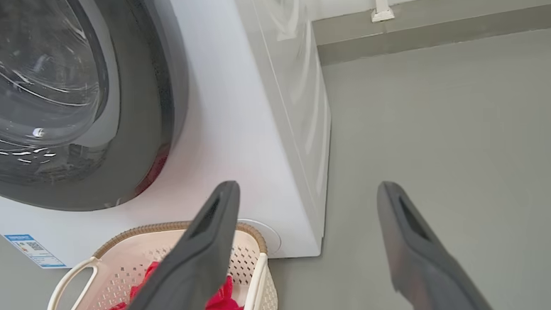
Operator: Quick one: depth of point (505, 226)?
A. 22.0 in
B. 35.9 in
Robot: A
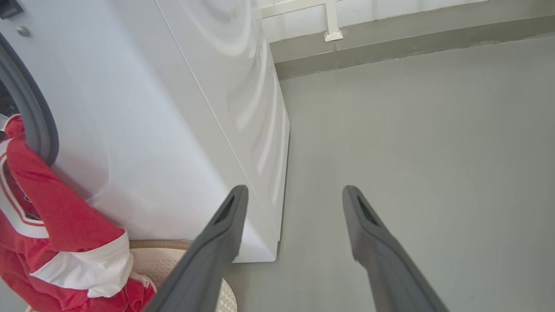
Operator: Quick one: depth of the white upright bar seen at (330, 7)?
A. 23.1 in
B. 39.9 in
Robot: B
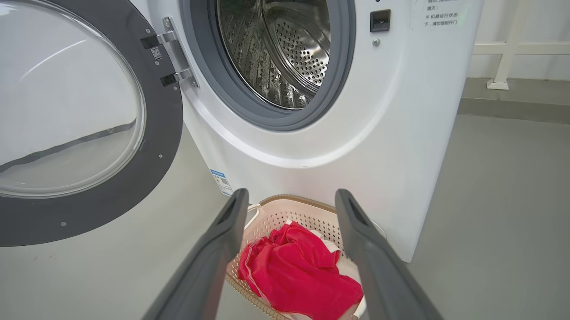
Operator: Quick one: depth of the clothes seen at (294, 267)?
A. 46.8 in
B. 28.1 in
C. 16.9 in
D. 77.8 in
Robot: C
